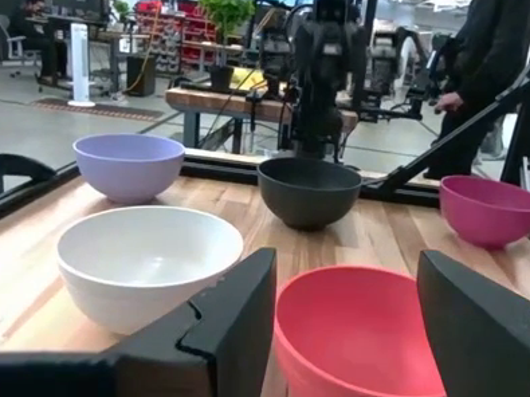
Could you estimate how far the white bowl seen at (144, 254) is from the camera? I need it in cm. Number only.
44.7
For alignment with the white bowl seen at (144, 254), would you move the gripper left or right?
left
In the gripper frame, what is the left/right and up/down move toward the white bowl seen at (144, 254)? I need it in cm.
left: 18.8; down: 15.4
